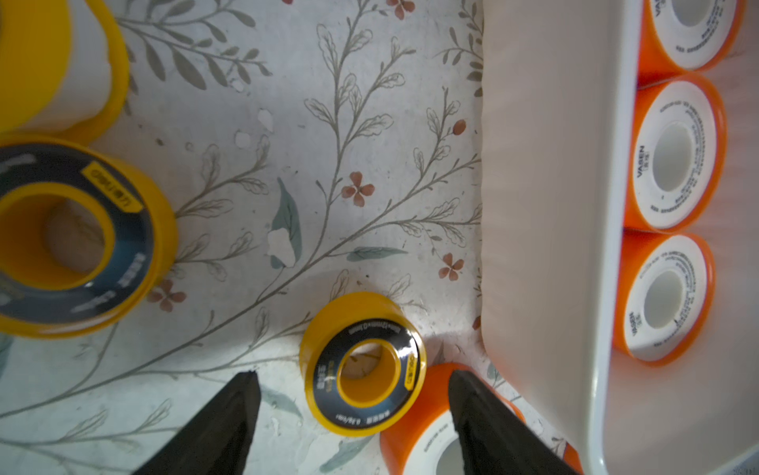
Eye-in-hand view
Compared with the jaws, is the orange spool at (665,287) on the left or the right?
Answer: right
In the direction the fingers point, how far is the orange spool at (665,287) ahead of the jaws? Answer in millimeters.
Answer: 61
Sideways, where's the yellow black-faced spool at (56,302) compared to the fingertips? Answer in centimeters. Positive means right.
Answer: -8.9
